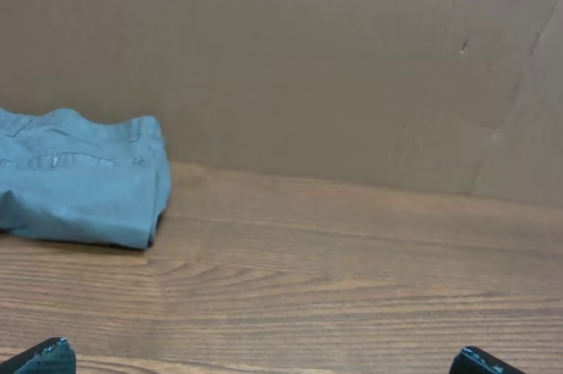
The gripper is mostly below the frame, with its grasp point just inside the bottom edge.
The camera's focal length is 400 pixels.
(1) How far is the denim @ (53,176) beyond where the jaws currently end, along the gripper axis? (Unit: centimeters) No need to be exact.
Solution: approximately 33 cm
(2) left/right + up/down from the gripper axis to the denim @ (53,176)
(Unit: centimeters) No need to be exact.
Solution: 23 cm to the left, 7 cm down
